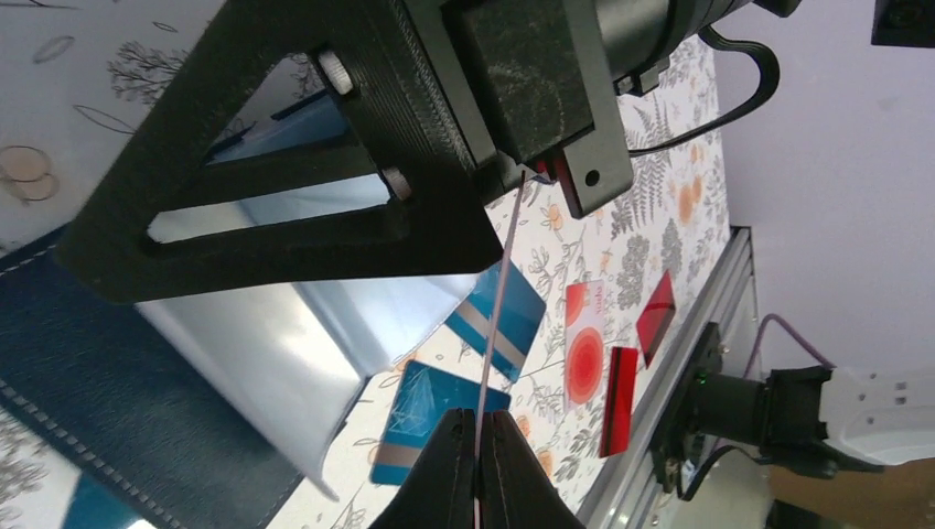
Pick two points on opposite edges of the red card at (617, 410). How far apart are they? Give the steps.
True span ≈ 8.4 cm
Opposite edges: (613, 454), (625, 348)
Span in the image = √((625 − 613)² + (454 − 348)²) = 107 px
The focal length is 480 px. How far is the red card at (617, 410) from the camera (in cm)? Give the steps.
Distance = focal length × true span / span in the image = 480 × 8.4 / 107 = 37.7 cm
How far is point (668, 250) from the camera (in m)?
0.453
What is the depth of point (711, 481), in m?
0.585
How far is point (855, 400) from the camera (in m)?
0.368
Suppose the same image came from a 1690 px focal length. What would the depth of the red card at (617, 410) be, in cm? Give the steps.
Distance = focal length × true span / span in the image = 1690 × 8.4 / 107 = 132.7 cm
